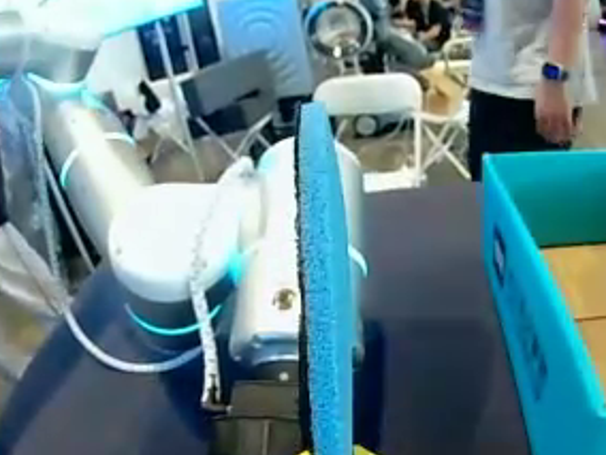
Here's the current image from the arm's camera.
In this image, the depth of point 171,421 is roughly 16.7 in.
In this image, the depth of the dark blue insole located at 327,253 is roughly 3.5 in.
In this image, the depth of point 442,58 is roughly 98.0 in.
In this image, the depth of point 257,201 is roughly 14.0 in.
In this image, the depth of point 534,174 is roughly 19.2 in.
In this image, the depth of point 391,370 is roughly 16.8 in.
